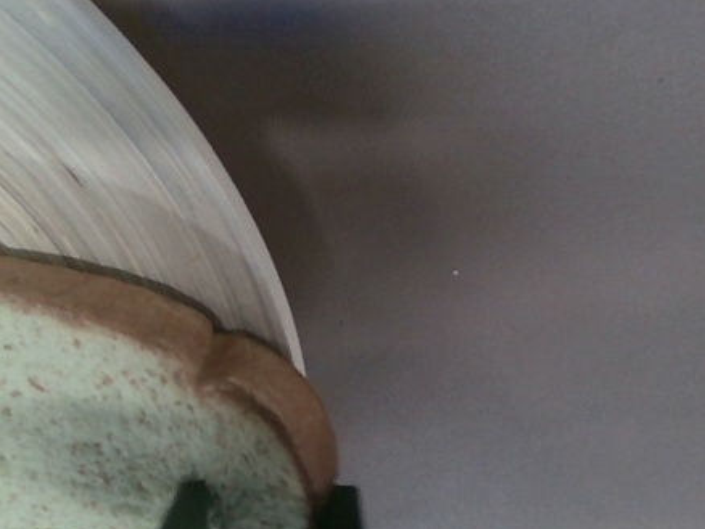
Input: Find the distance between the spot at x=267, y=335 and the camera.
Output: approximately 5.7 in
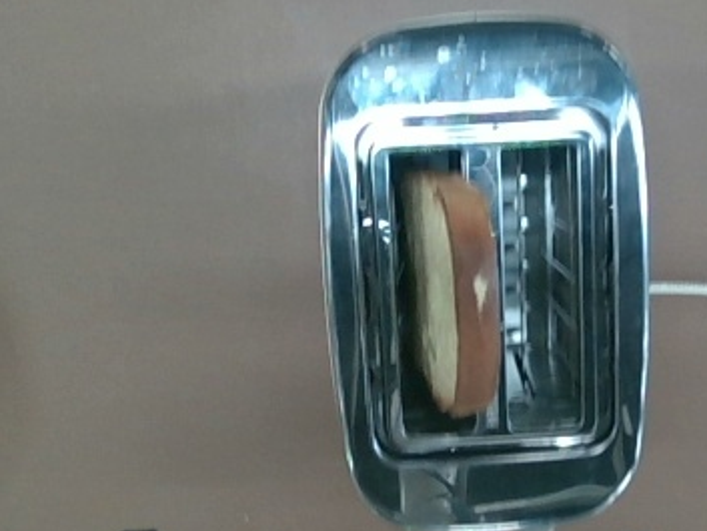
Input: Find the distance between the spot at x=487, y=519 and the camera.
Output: approximately 15.0 in
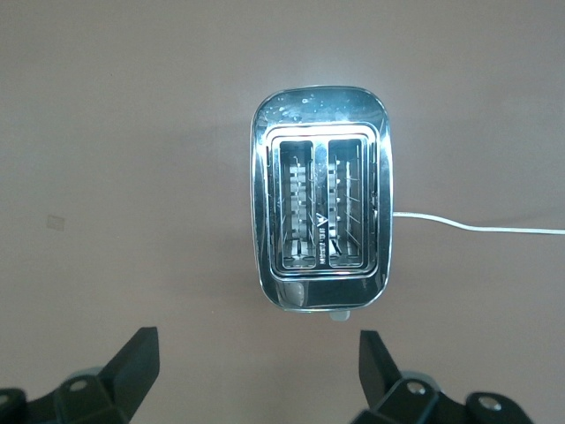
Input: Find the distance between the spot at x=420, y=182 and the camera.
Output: approximately 21.6 in
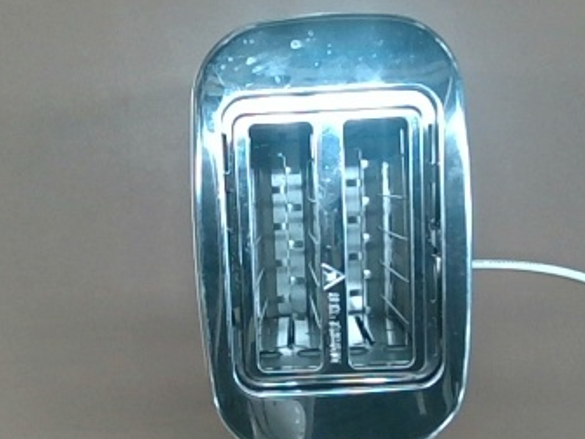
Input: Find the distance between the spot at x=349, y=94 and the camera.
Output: approximately 14.7 in
